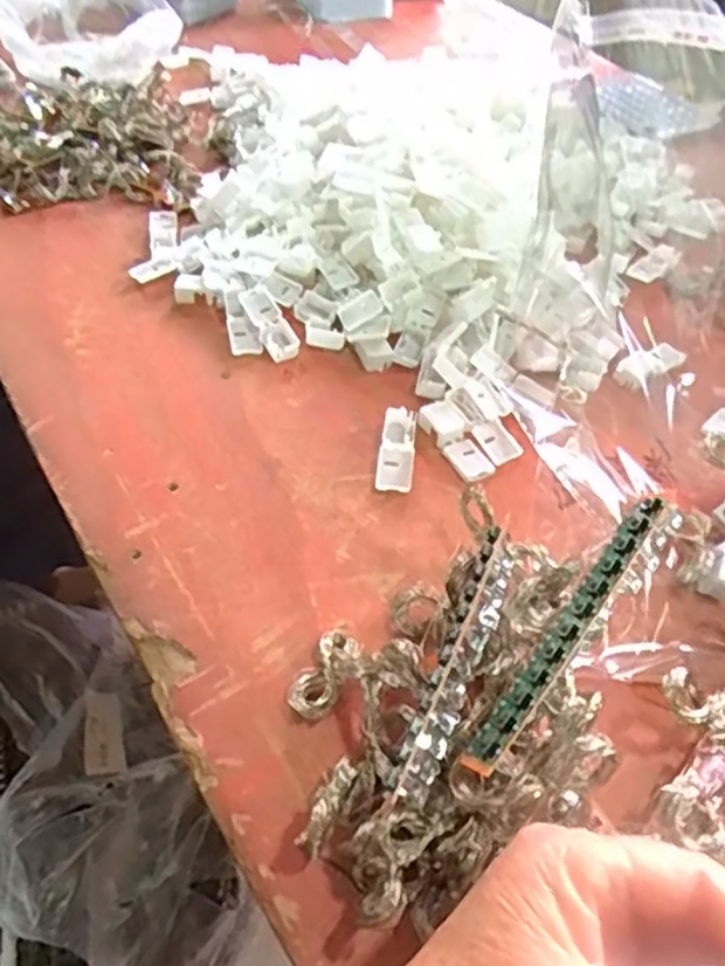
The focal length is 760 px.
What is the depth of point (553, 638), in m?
0.27
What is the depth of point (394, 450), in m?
0.42
